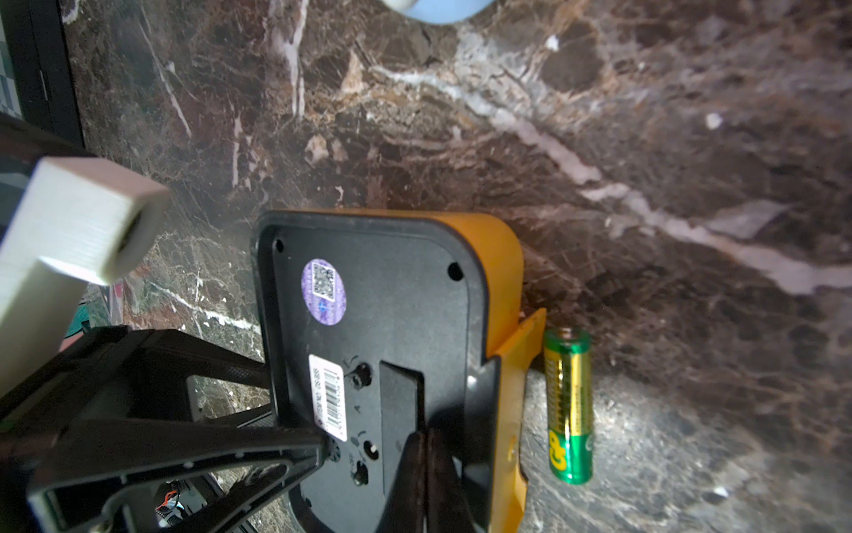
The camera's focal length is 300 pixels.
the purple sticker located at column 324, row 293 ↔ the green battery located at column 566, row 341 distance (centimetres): 8.3
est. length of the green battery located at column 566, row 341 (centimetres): 5.0
